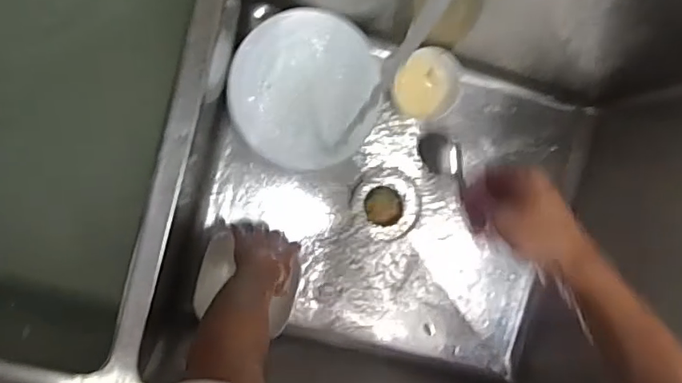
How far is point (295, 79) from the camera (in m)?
0.809
